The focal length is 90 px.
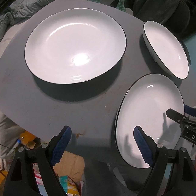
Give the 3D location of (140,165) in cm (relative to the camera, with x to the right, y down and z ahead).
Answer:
(8.1, 12.9, 13.0)

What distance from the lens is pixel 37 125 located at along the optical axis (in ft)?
0.48

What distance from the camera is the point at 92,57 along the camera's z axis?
0.16 meters

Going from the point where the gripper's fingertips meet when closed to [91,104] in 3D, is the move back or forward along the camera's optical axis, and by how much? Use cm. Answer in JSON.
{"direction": "forward", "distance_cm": 3.8}

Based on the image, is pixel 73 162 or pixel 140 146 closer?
pixel 140 146

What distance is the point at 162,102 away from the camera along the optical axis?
165 millimetres

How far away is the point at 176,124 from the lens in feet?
0.50

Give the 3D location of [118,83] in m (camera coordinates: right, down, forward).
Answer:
(0.039, -0.028, 0.179)

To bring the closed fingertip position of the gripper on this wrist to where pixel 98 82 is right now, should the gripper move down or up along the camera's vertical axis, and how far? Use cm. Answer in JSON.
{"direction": "up", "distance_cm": 6.8}

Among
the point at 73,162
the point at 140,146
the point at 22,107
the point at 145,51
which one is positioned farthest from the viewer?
the point at 73,162

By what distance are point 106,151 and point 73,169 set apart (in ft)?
2.85

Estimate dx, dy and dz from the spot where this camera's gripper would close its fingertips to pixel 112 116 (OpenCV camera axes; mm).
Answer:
(22, -5, 43)

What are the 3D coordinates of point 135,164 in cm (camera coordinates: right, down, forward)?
(6.9, 12.4, 12.9)

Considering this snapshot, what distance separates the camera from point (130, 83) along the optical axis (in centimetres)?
18.4

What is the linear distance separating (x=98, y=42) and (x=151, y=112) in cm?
17.9

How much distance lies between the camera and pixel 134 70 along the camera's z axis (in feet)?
0.62

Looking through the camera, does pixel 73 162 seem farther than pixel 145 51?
Yes

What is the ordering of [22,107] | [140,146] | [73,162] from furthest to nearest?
1. [73,162]
2. [22,107]
3. [140,146]

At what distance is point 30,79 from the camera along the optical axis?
149 millimetres

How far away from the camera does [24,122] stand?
0.14 metres

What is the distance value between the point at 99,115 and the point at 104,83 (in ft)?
0.19

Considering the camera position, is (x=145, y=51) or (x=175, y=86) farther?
(x=145, y=51)

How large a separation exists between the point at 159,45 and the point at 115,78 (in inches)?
7.00

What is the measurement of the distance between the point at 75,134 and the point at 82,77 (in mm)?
102

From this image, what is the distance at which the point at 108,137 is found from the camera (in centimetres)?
16.7

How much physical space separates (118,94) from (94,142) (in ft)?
0.34

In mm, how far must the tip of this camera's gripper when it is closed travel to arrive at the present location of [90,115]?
42
